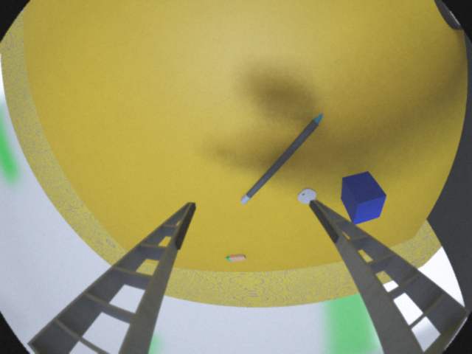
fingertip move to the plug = left: 12 millimetres; down: 213 millimetres; forward: 144 millimetres
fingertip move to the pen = right: 39 millimetres; up: 7 millimetres; forward: 84 millimetres
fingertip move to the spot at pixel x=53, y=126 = left: 393 millimetres; up: 83 millimetres; forward: 123 millimetres
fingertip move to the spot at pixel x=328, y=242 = right: 165 millimetres; down: 162 millimetres; forward: 120 millimetres
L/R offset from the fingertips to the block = right: 132 millimetres
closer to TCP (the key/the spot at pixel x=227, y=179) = the spot at pixel x=227, y=179
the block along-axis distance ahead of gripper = 45 millimetres
